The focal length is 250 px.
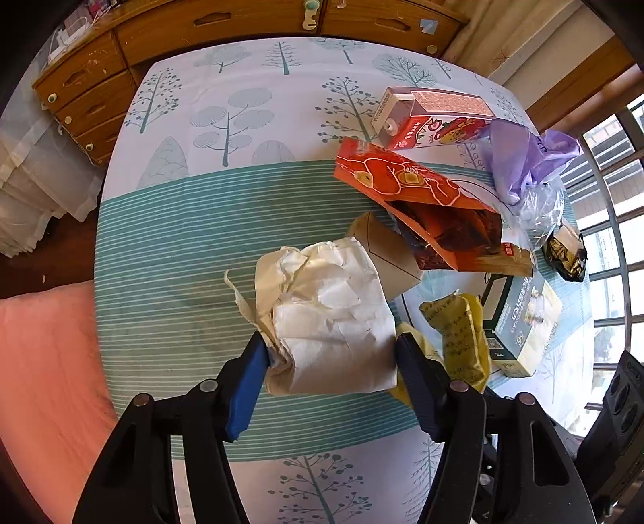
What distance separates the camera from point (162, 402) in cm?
6.5

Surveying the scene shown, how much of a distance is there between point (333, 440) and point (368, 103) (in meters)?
0.33

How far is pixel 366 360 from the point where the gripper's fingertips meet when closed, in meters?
0.02

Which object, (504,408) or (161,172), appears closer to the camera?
(504,408)

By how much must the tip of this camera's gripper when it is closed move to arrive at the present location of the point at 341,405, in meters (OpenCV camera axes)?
(0.007, 0.063, 0.039)

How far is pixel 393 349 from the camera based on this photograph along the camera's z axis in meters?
0.12

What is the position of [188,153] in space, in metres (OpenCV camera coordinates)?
(-0.135, -0.114, 0.180)

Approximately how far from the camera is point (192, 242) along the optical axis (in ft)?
0.56

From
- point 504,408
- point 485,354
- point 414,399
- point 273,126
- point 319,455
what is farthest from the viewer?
point 273,126

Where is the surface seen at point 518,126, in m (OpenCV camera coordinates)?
(0.170, -0.138, 0.147)

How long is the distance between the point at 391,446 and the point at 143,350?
218 mm

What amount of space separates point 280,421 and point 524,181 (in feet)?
1.07

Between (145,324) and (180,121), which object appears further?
(180,121)

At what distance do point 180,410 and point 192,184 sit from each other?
0.18 m

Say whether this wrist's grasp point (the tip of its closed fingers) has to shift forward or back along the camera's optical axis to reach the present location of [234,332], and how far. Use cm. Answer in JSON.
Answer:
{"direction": "forward", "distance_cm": 3.5}

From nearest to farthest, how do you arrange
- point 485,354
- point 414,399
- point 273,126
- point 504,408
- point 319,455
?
point 504,408 → point 414,399 → point 485,354 → point 319,455 → point 273,126

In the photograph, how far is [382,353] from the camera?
115 millimetres

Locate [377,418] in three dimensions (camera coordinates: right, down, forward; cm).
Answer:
(3.5, 11.2, 17.2)

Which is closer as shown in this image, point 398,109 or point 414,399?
point 414,399

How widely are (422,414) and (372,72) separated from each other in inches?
14.05

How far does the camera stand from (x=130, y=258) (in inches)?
6.18

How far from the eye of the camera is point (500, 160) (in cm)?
18.7

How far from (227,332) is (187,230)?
0.285 ft

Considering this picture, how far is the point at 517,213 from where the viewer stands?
0.689 ft

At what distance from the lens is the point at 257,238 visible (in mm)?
180

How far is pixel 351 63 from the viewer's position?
237 mm

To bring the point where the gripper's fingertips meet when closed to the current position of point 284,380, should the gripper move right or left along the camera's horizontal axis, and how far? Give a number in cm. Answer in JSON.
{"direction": "left", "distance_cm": 2.3}
